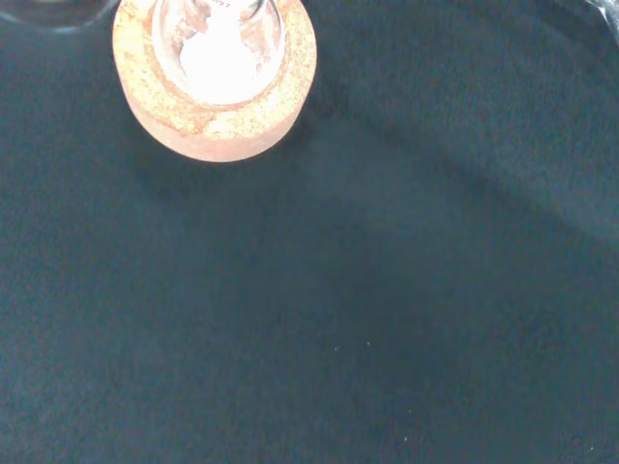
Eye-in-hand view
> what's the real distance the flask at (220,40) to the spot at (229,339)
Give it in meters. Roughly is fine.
0.12
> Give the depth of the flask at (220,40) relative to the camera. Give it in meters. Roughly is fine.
0.21
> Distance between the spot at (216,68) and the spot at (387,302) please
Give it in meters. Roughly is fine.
0.12
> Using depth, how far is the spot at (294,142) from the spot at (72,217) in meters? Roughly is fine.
0.10
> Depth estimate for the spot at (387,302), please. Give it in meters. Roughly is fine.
0.26
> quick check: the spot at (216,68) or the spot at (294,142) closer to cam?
spot at (216,68)
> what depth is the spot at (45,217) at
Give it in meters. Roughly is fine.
0.23
